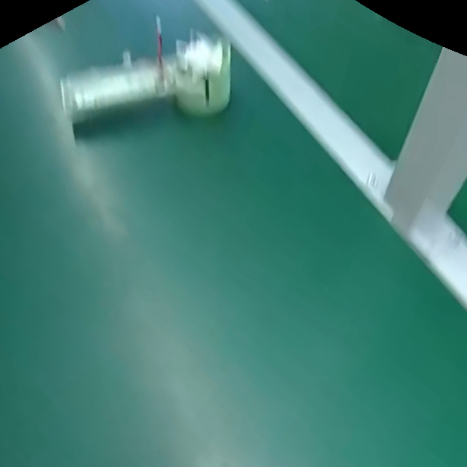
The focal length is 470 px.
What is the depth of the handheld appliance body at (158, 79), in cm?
48.5
